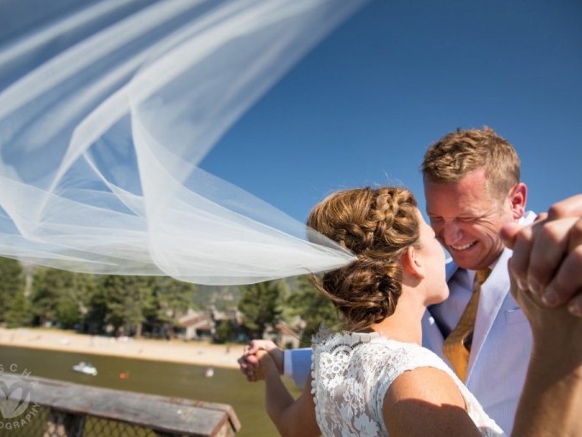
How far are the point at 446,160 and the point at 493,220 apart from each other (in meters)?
0.53

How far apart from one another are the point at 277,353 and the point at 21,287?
6548 centimetres

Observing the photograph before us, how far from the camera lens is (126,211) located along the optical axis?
183 cm

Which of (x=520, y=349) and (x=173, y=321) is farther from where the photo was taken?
(x=173, y=321)

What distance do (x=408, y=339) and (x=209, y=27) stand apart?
5.28 ft

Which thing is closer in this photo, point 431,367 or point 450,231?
point 431,367

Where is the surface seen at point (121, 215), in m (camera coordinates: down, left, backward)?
(-0.01, 0.73, -1.84)

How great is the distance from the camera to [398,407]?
4.20 ft

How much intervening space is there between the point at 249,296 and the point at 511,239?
53.6 metres

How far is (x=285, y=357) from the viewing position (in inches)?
114

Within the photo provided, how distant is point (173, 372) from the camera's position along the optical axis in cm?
4022

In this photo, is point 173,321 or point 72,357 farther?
point 173,321

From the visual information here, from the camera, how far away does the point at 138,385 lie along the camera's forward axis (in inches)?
1206

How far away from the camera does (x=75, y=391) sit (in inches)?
119

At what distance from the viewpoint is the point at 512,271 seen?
84cm

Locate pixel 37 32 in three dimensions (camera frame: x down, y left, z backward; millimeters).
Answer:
(-619, 843, -1411)

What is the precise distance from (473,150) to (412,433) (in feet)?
7.65

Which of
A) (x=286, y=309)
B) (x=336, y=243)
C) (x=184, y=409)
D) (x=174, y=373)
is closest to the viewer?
(x=336, y=243)

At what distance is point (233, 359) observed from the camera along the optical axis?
51.6 meters

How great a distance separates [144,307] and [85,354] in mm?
11379

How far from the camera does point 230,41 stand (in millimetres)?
1888

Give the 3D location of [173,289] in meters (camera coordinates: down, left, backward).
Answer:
(9.76, 16.08, -58.10)

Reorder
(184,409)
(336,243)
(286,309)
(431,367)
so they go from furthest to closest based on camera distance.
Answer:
(286,309)
(184,409)
(336,243)
(431,367)
